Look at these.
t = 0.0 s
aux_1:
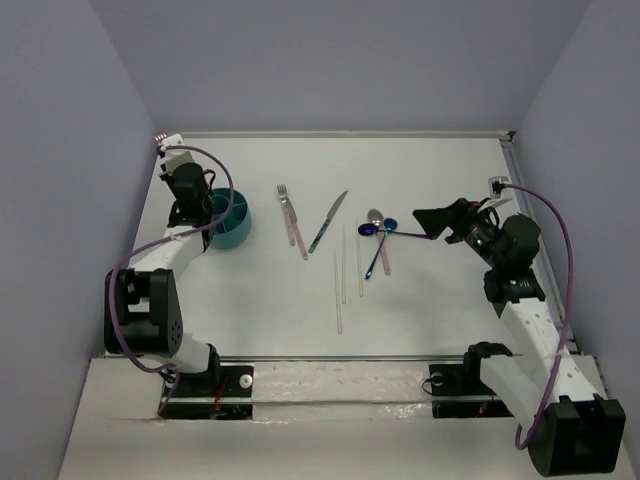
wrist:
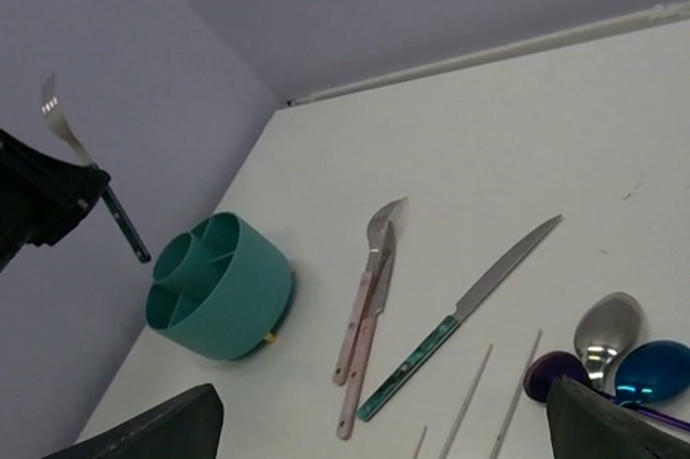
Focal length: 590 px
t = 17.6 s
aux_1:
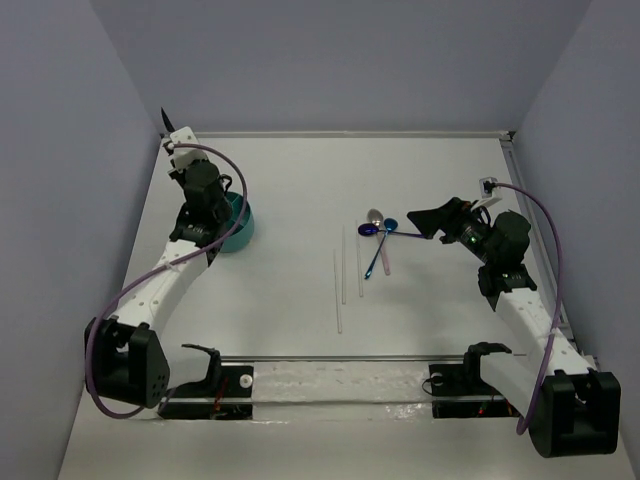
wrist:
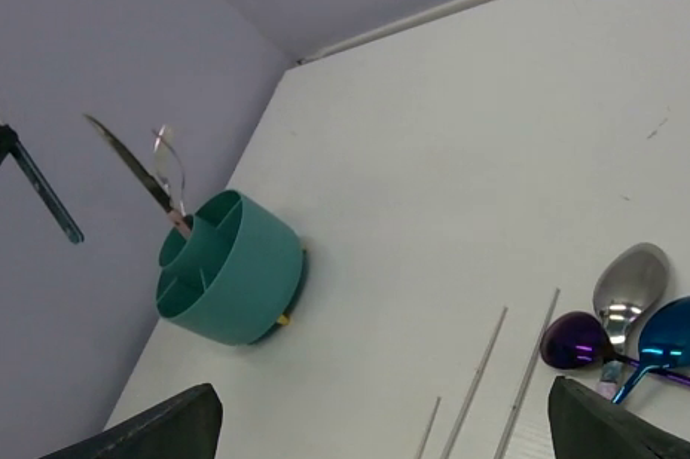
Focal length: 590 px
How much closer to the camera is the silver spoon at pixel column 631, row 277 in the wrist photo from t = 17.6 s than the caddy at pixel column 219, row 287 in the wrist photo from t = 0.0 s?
8.1 inches
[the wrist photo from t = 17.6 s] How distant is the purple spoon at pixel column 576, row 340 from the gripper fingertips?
~9.2 inches
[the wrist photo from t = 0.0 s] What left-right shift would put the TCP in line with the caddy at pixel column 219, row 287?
left by 6.6 inches
